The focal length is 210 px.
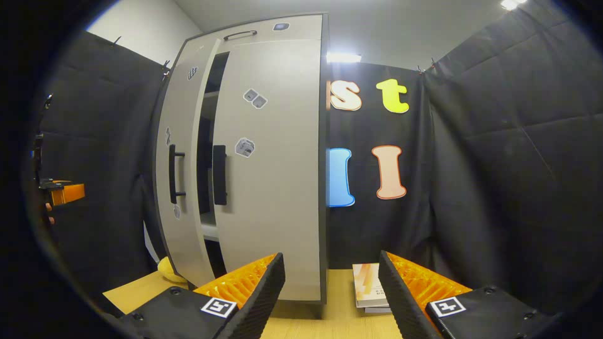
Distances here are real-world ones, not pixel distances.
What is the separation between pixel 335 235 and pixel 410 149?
69.7 centimetres

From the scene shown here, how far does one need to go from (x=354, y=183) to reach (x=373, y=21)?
64.55 inches

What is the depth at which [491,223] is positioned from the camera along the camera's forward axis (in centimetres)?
51.6

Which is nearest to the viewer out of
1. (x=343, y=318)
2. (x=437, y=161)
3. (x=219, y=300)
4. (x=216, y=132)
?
(x=219, y=300)

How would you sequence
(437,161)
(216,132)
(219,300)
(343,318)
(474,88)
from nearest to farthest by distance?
1. (219,300)
2. (216,132)
3. (343,318)
4. (474,88)
5. (437,161)

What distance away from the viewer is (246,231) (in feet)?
1.319

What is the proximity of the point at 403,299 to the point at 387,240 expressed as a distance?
1.069 meters

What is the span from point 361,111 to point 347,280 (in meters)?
1.001

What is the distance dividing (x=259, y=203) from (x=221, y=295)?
317 mm

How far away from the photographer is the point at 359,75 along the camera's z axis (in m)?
1.081

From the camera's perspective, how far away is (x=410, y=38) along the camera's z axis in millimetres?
1174

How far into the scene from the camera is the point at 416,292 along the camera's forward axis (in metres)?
0.076

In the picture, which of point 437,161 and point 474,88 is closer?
point 474,88

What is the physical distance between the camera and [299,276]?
0.405 m

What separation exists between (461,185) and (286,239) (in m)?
0.868

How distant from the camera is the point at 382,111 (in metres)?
1.046

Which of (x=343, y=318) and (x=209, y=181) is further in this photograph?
(x=209, y=181)

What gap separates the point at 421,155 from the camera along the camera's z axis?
3.351ft

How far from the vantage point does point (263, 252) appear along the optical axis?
404 millimetres

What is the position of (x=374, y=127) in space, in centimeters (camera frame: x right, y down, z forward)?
(39.3, -26.5, 103.1)

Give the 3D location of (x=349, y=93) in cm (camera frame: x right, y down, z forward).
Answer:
(26.0, -49.2, 104.5)

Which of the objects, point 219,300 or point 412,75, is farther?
point 412,75

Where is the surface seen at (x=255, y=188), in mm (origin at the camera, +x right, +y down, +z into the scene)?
(-94, 42, 396)
